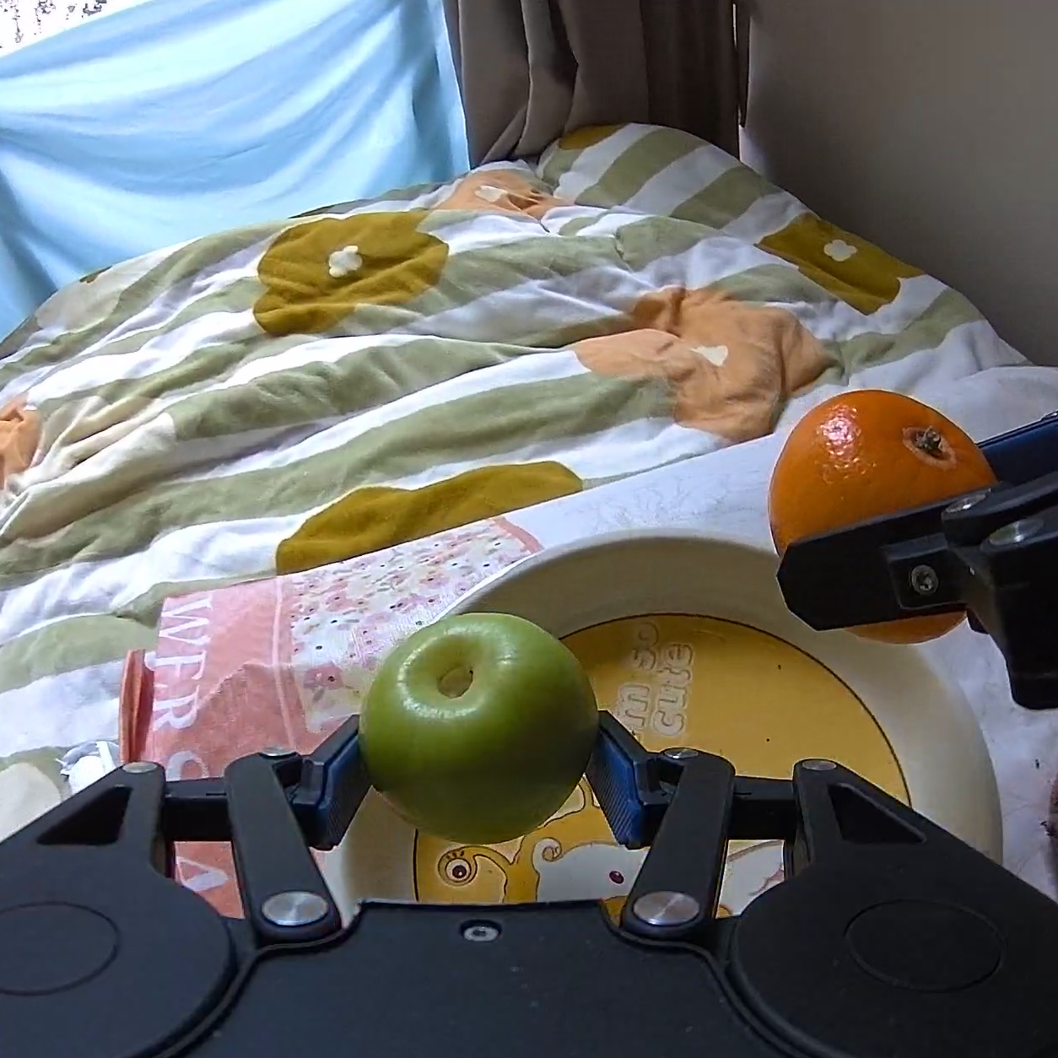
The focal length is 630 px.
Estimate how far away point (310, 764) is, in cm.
10.8
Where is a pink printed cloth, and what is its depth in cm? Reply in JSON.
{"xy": [248, 668], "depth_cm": 23.4}
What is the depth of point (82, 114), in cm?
77.5
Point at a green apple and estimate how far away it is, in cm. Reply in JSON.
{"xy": [478, 717], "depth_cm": 11.3}
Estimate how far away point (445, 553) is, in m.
0.28
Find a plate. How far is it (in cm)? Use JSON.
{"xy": [680, 626], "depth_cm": 21.4}
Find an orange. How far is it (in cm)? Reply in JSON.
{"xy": [867, 455], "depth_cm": 10.2}
